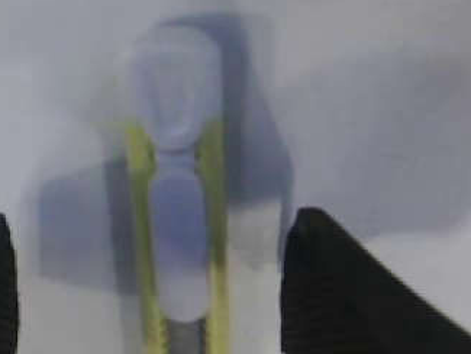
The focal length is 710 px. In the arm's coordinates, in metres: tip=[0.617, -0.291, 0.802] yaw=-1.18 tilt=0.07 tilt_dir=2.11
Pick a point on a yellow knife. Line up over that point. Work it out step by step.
Yellow knife: pixel (177, 341)
Where the gripper would land: (144, 232)
Offset right in the picture ≈ 0.007 m
Offset up in the picture ≈ -0.018 m
Picture right, in the arm's axes = (cos(yaw), sin(yaw)) = (cos(-1.18), sin(-1.18)) = (0.381, -0.925)
Picture up, in the arm's axes = (-sin(yaw), cos(yaw)) = (0.925, 0.381)
Move = offset right × picture right + offset up × picture up = 0.007 × (0.381, -0.925) + (-0.018) × (0.925, 0.381) = (-0.014, -0.013) m
Goal = tip + move = (0.617, -0.291) + (-0.014, -0.013) = (0.603, -0.304) m
Distance to move = √((-0.014)² + (-0.013)²) = 0.019 m
Lined up before moving (within 0.02 m)? 0.019 < 0.02, so yes
